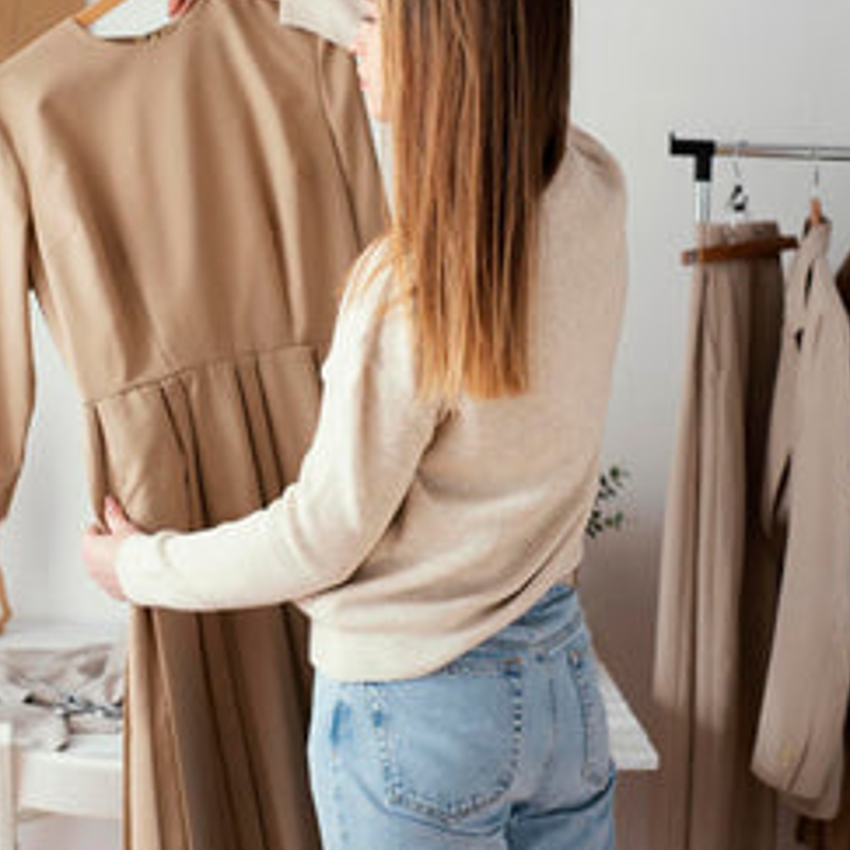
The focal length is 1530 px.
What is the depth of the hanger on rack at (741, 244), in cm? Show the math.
Opposite edges: (686, 249), (794, 249)
Actual span ~ 15.6 cm
Span in the image = 794 - 686 = 108 px
Distance = focal length * actual span / span in the image = 1530 * 15.6 / 108 = 221.0 cm
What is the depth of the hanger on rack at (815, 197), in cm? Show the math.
Opposite edges: (815, 157), (807, 234)
Actual span ~ 12.0 cm
Span in the image = sqrt((815 - 807)**2 + (234 - 157)**2) = 77 px
Distance = focal length * actual span / span in the image = 1530 * 12.0 / 77 = 238.4 cm
